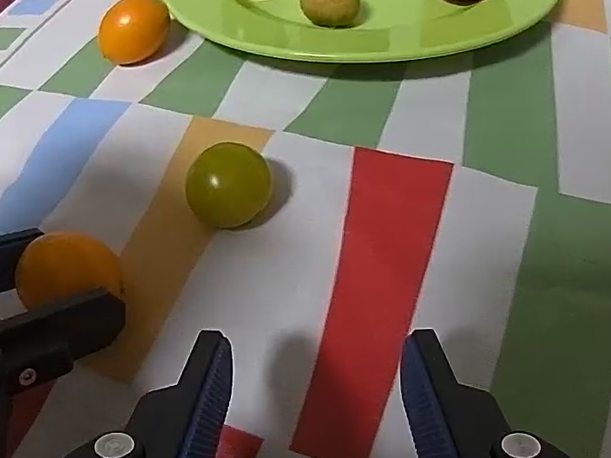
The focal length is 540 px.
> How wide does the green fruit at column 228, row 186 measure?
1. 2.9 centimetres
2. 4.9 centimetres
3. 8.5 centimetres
1
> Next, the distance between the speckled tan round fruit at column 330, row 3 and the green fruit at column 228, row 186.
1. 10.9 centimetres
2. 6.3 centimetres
1
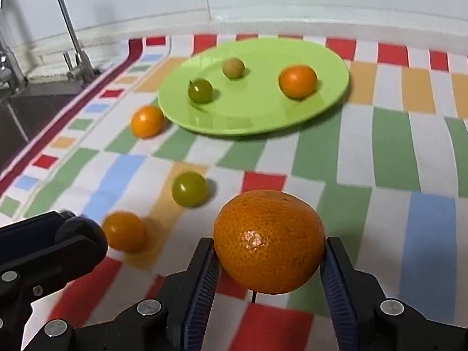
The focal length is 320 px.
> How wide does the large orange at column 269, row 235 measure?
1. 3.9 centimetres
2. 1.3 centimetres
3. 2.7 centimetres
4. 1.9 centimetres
1
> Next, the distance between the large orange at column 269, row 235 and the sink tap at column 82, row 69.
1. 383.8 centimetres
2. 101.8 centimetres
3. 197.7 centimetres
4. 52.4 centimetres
4
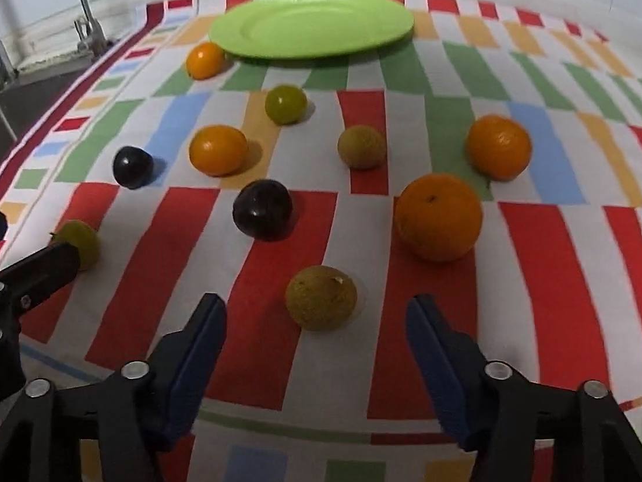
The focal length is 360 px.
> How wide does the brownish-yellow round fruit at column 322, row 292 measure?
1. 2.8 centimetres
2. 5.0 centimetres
1
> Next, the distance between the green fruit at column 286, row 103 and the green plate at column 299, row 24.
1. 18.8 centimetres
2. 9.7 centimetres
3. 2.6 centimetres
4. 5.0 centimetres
1
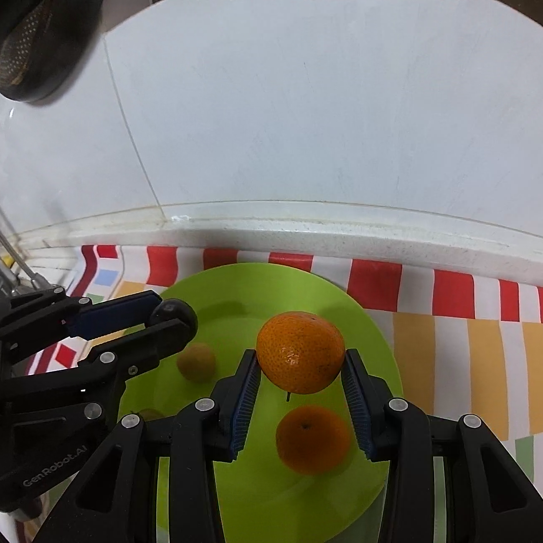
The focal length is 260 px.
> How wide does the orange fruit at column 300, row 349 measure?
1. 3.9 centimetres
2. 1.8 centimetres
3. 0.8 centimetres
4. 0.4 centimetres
1
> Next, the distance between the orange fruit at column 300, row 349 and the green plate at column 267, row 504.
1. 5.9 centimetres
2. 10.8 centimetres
2
